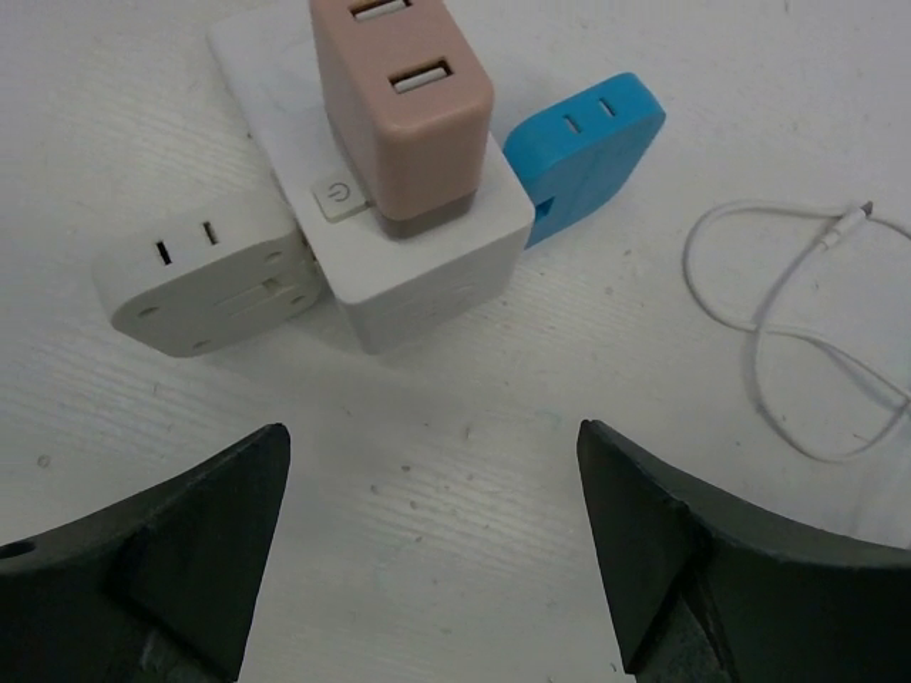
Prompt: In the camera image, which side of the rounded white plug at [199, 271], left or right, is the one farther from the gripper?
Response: left

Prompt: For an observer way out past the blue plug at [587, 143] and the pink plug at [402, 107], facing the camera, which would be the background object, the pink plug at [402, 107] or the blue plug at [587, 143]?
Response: the pink plug

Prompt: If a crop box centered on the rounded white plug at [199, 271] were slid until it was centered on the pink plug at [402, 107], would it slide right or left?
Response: right

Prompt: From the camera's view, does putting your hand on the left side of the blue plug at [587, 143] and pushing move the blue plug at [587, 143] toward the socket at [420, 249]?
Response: no

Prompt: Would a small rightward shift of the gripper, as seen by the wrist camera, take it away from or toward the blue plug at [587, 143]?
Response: toward

